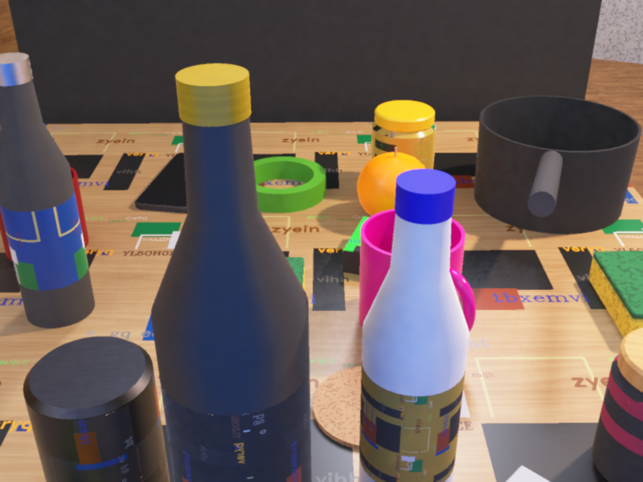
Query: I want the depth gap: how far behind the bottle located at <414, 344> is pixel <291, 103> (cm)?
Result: 70.2
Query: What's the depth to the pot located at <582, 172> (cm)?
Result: 77.1
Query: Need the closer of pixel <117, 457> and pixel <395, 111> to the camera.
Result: pixel <117, 457>
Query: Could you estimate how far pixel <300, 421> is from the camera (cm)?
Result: 38.4
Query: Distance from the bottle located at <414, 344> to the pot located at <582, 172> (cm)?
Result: 44.1
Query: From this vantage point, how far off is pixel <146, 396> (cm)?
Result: 44.3
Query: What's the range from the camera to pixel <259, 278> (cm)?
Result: 34.0
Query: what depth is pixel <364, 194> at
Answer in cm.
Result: 80.5
